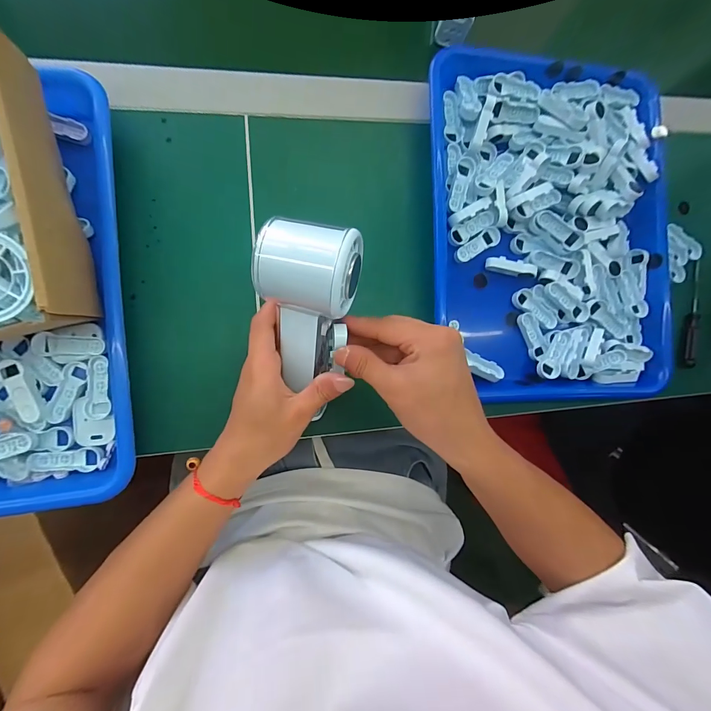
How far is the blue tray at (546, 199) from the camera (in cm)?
35.3
